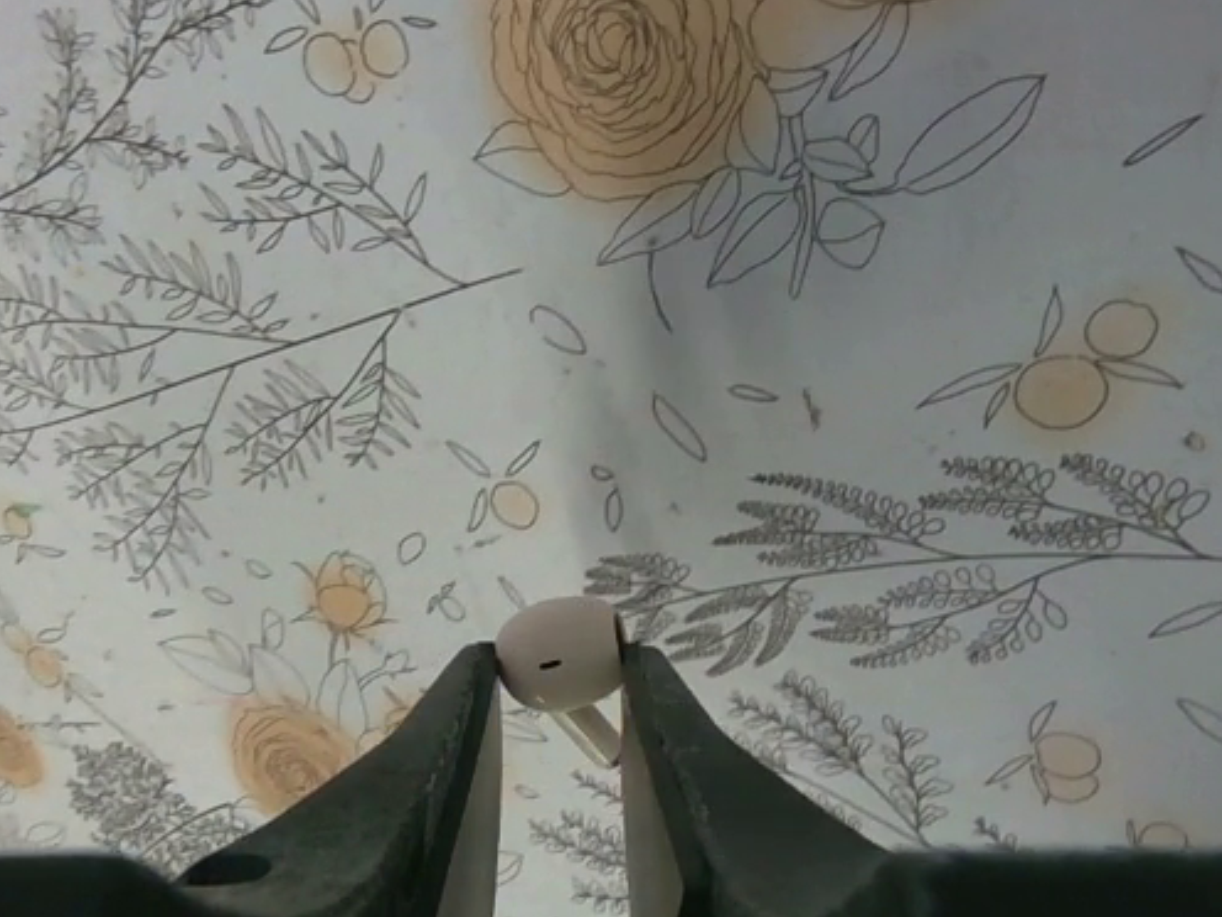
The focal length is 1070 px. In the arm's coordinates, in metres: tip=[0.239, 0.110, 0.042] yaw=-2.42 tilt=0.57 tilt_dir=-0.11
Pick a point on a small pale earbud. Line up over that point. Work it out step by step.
Small pale earbud: at (560, 639)
Going straight down, the gripper lands at: (561, 670)
Gap right in the image ≈ 0.000 m
Gap up in the image ≈ 0.006 m
Image right, in the arm's axes = (cos(yaw), sin(yaw)) = (cos(-2.42), sin(-2.42)) = (-0.751, -0.661)
Image up, in the arm's axes = (-sin(yaw), cos(yaw)) = (0.661, -0.751)
Move = gap right · image right + gap up · image up = 0.000 · (-0.751, -0.661) + 0.006 · (0.661, -0.751) = (0.004, -0.005) m
Goal = tip + move = (0.239, 0.110) + (0.004, -0.005) = (0.243, 0.105) m
Length of the move = √(0.004² + (-0.005)²) = 0.006 m
Lined up before moving (within 0.02 m)? 0.006 < 0.02, so yes
